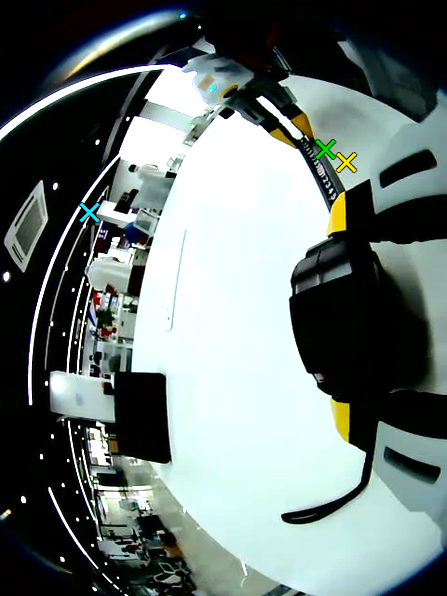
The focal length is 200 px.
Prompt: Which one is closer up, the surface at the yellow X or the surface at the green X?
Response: The surface at the yellow X.

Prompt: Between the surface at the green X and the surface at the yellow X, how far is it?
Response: 1.9 inches.

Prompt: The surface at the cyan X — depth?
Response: 173.5 inches.

